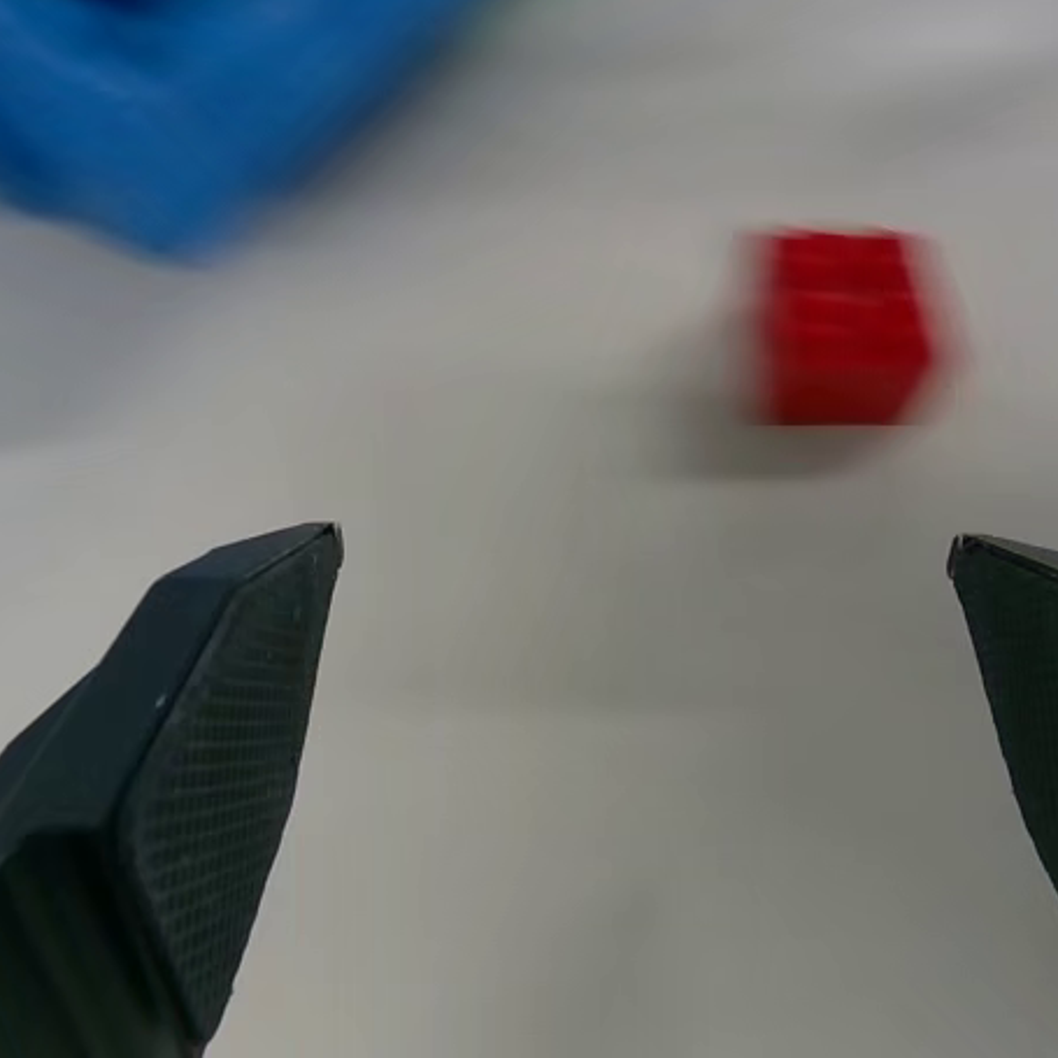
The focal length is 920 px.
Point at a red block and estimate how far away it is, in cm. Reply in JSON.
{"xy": [842, 324], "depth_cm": 16.1}
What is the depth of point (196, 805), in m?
0.065
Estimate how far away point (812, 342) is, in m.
0.161
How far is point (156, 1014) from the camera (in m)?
0.063
